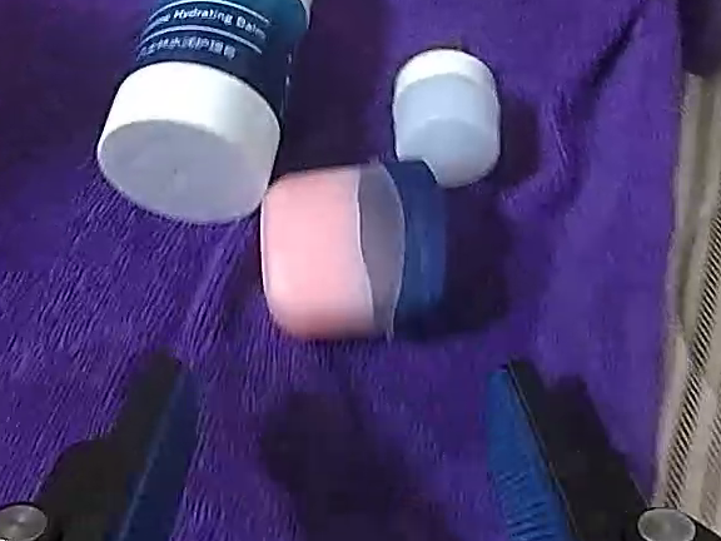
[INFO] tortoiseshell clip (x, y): Not in view
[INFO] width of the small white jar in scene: 0.9 in
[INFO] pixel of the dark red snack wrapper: No dark red snack wrapper visible
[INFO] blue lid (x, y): (421, 244)
